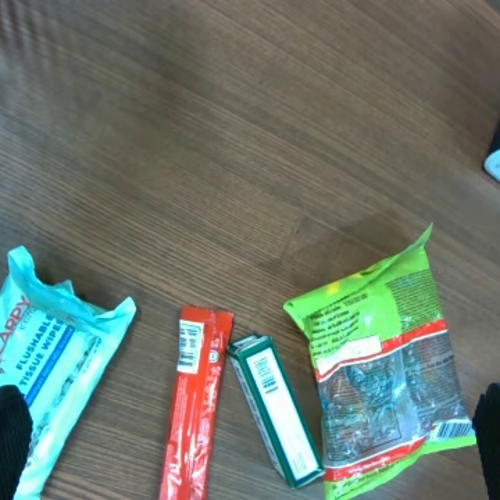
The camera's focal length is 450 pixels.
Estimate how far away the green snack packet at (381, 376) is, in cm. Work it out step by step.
Physical size ≈ 14.2 cm
Edge pixels: (359, 272), (401, 470)
Apparent size = √((401 − 359)² + (470 − 272)²) = 202 px
Distance = focal length × physical size ÷ apparent size = 450 × 14.2 ÷ 202 = 31.6 cm
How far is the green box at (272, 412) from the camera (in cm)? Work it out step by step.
Physical size ≈ 2.7 cm
Edge pixels: (256, 419), (296, 403)
Apparent size = √((296 − 256)² + (419 − 403)²) = 43 px
Distance = focal length × physical size ÷ apparent size = 450 × 2.7 ÷ 43 = 28.3 cm
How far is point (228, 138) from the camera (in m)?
0.324
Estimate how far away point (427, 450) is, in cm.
32.6
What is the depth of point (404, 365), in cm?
31.0
